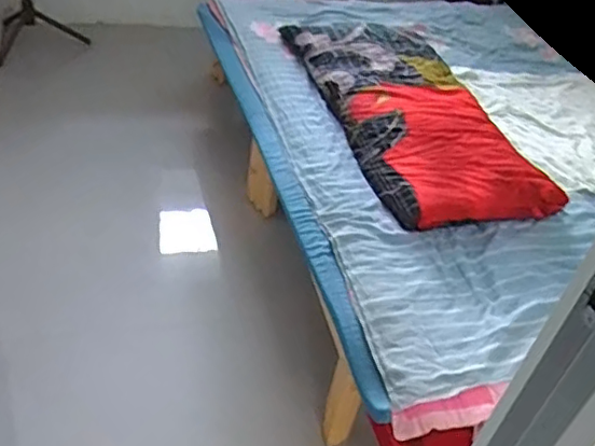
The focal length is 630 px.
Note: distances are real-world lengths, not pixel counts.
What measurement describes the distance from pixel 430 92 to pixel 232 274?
0.99 meters

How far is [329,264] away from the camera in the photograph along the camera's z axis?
1463 mm

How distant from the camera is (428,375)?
1218 millimetres

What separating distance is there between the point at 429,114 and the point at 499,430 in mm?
1100

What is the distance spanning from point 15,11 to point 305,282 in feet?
5.50

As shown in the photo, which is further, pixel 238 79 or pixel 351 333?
pixel 238 79

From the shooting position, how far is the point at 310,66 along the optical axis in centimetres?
205.3

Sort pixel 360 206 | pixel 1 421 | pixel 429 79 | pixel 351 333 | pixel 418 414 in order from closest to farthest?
pixel 418 414 → pixel 351 333 → pixel 360 206 → pixel 1 421 → pixel 429 79

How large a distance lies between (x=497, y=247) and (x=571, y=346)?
0.85 metres

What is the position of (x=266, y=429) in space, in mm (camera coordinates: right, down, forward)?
(-96, 646, 1962)

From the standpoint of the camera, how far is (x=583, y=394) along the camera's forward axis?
0.70m

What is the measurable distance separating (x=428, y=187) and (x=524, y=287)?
0.34 m

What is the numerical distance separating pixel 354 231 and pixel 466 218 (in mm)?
301

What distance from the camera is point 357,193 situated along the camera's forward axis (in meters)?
1.64

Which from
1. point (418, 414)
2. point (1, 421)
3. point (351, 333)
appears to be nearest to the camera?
point (418, 414)

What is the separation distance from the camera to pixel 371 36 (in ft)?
7.14

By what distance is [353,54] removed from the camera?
6.787 feet

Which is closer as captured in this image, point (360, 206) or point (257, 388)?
point (360, 206)

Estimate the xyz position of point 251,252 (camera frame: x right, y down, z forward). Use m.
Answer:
(-0.171, 0.111, 2.347)

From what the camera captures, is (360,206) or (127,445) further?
(127,445)

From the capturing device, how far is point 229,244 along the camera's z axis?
2.55m

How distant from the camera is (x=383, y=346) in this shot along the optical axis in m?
1.28

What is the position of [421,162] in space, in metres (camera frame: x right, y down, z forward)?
(0.332, -0.163, 1.674)
